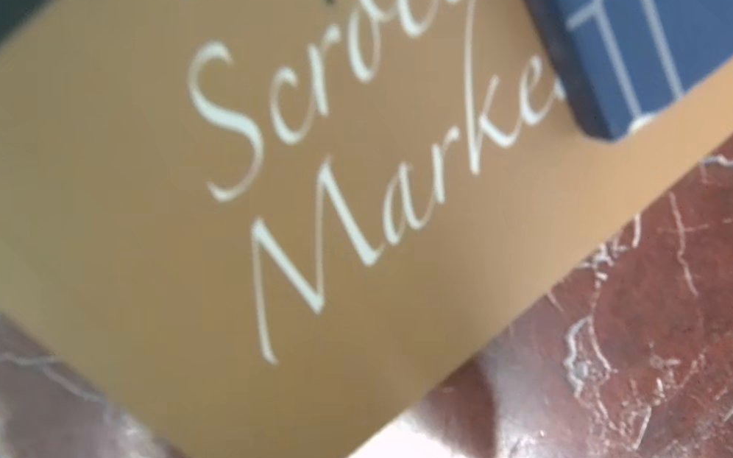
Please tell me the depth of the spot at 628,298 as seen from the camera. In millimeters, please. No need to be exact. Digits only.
94

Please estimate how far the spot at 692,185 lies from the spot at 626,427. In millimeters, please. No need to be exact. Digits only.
52

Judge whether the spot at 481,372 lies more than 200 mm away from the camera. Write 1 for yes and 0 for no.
0

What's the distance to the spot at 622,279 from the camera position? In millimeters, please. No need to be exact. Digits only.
93

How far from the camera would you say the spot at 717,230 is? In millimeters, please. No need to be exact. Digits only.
93

